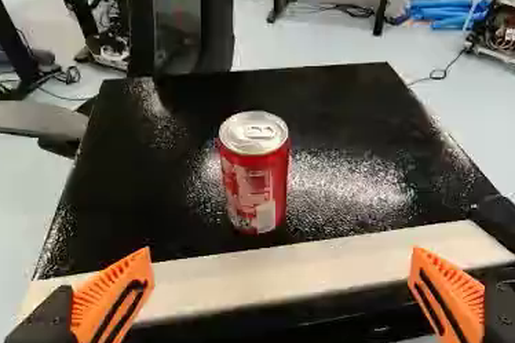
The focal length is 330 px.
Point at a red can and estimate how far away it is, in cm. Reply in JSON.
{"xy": [254, 137], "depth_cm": 26.4}
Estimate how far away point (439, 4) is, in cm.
277.1
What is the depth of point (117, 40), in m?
2.09
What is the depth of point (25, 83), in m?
1.88
